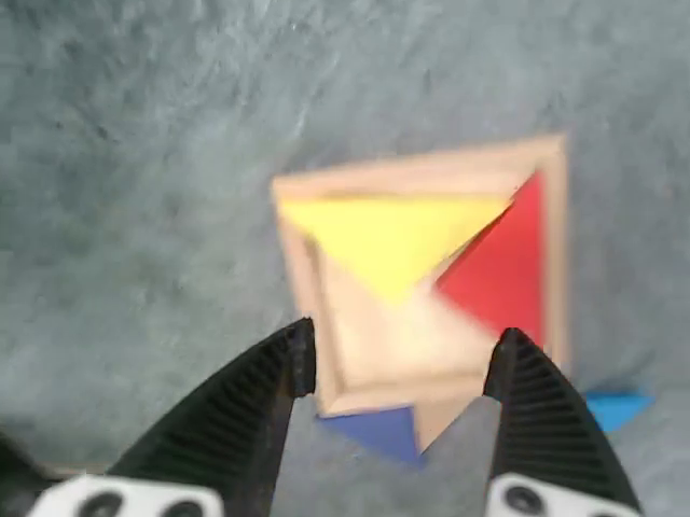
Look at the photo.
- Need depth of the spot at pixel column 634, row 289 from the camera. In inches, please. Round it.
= 9
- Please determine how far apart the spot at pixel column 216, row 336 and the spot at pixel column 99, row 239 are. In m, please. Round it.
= 0.07
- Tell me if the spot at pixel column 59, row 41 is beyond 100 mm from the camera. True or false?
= true
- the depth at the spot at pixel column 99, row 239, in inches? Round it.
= 8
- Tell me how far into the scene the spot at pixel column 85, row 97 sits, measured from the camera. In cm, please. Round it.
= 19
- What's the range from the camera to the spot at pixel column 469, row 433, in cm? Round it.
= 26
